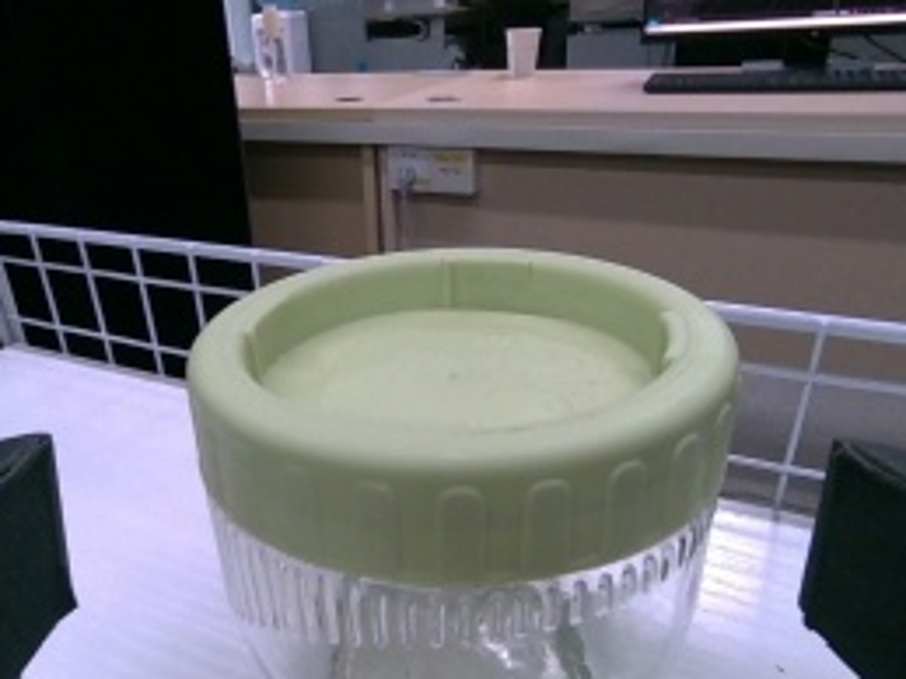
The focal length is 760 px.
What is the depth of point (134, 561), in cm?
18.9
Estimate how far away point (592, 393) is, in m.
0.114
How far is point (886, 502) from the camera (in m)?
0.079
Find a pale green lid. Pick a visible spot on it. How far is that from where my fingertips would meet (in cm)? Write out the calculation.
Where the fingertips would meet: pixel (419, 450), depth ~ 11.2 cm
Pale green lid: pixel (463, 442), depth ~ 8.5 cm
Forward = object depth - fingertip depth = 8.5 - 11.2 = -2.7 cm
Right of the fingertips ~ 0.3 cm
Down from the fingertips ~ -0.2 cm
Straight-line distance = sqrt(forward**2 + right**2 + down**2) = sqrt((-2.7)**2 + 0.3**2 + (-0.2)**2) = 2.7 cm
